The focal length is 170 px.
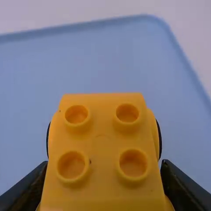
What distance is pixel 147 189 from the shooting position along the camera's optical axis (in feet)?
0.201

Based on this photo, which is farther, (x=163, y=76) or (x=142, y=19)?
(x=142, y=19)

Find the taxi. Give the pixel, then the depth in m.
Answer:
(101, 142), 0.070 m

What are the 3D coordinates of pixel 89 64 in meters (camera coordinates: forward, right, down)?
(0.235, -0.022, -0.055)

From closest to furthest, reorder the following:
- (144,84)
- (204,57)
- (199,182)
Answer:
1. (199,182)
2. (144,84)
3. (204,57)

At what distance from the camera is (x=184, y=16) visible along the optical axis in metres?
0.294

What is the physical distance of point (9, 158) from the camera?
182 millimetres

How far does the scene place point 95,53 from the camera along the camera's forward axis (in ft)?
0.797

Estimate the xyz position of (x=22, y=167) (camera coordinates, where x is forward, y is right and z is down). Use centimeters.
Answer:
(18.0, -8.8, 6.5)

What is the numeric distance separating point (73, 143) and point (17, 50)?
8.45 inches

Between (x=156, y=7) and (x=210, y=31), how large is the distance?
3.85 inches

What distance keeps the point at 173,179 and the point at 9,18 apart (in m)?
0.298

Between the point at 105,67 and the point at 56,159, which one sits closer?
the point at 56,159

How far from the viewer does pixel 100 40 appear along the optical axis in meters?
0.252

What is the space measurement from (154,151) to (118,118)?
20 millimetres

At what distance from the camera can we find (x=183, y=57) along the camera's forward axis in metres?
0.252

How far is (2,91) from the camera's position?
0.210 m

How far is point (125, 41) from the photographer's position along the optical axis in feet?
0.839
